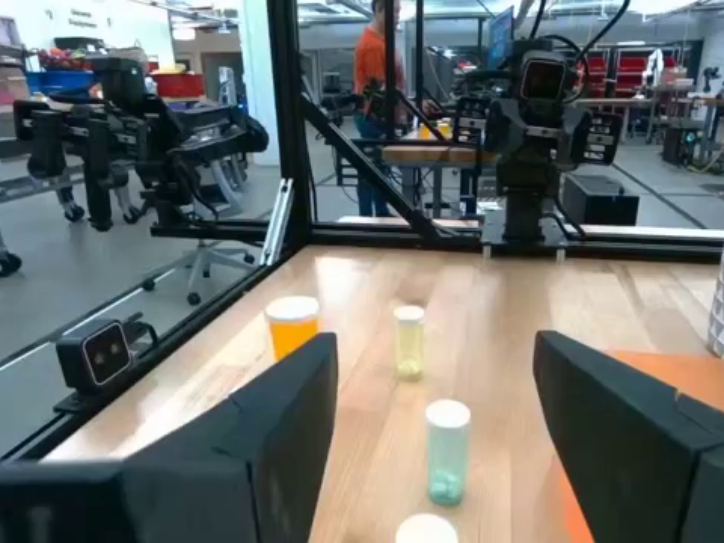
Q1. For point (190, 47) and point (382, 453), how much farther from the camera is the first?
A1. by 4433 mm

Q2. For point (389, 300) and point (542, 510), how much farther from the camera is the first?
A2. by 308 mm

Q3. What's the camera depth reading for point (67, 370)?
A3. Roughly 418 mm from the viewpoint.

